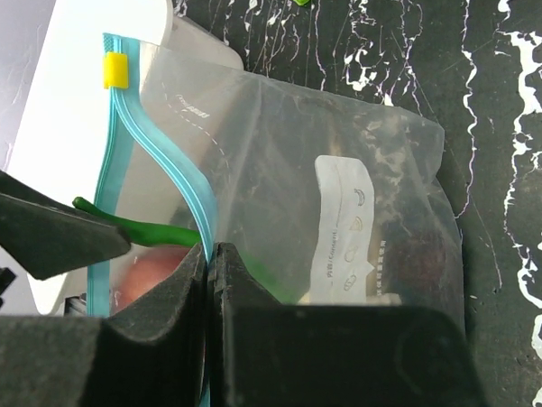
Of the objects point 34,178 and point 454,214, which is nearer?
point 454,214

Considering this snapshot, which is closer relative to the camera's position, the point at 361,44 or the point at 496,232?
the point at 496,232

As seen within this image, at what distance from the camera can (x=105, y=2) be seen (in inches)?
21.48

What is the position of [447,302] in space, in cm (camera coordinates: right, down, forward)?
(12.6, 7.1, 29.4)

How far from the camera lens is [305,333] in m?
0.03

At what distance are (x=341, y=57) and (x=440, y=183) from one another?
0.16 m

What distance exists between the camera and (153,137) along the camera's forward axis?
14.9cm

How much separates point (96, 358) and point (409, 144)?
0.32 meters

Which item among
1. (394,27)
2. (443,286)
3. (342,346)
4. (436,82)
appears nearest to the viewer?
(342,346)

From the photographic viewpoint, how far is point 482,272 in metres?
0.30

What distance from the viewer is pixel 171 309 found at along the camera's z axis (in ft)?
0.27

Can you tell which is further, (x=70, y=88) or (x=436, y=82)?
(x=70, y=88)

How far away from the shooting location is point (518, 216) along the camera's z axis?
28.7 centimetres

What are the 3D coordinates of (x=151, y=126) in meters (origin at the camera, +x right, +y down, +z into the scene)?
(-0.048, -0.031, 0.153)

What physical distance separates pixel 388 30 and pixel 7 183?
32.9 centimetres

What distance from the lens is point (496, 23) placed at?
1.002 ft

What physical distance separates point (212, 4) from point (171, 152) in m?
0.46

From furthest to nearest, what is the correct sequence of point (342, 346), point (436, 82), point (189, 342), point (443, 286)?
1. point (436, 82)
2. point (443, 286)
3. point (189, 342)
4. point (342, 346)

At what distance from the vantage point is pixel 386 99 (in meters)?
0.35

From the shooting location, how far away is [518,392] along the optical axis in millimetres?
276

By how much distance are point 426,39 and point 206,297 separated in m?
0.31

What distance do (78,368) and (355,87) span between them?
378 millimetres

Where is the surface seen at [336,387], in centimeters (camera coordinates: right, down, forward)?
(0.5, 1.4, 3.0)
